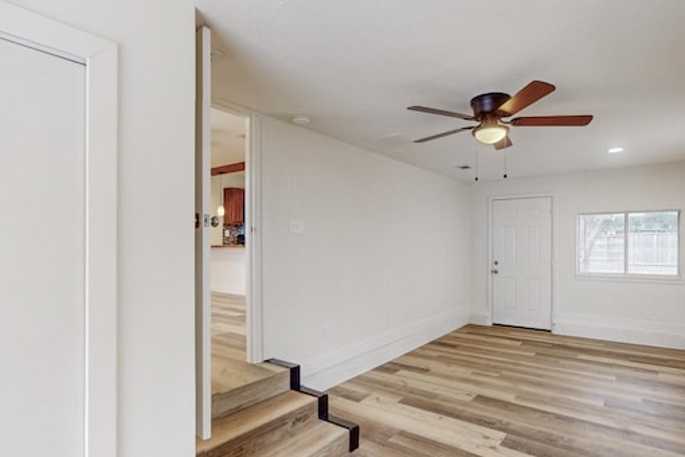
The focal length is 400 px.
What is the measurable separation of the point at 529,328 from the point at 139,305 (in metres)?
5.92

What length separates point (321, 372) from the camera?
12.1 ft

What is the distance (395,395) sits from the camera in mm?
3560

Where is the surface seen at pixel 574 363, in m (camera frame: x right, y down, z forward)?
(2.66, 1.55, 4.36)

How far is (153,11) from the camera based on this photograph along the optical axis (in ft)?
5.62

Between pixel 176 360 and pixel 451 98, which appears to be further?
pixel 451 98

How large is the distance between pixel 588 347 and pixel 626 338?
2.16ft

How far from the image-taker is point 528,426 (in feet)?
9.49

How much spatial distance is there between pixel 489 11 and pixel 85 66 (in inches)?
65.8

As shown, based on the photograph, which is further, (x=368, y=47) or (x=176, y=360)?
(x=368, y=47)

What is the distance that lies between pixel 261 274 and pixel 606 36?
2.69 metres

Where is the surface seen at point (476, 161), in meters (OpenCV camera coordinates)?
(1.69, -0.83, 4.96)

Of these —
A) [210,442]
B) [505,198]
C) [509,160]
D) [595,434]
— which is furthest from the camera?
[505,198]

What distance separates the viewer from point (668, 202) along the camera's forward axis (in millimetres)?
4993

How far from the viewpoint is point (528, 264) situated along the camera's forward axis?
607 cm

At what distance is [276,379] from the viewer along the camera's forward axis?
2.89 m

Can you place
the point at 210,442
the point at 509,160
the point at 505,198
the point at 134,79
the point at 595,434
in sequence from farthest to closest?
the point at 505,198 > the point at 509,160 > the point at 595,434 > the point at 210,442 > the point at 134,79

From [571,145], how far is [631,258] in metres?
2.38

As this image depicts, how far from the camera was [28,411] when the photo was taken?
1368mm

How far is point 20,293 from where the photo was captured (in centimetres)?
137

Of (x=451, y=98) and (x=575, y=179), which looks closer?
(x=451, y=98)

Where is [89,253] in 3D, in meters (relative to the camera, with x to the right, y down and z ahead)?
(-0.91, 0.09, 1.49)

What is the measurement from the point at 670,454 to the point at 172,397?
10.1ft
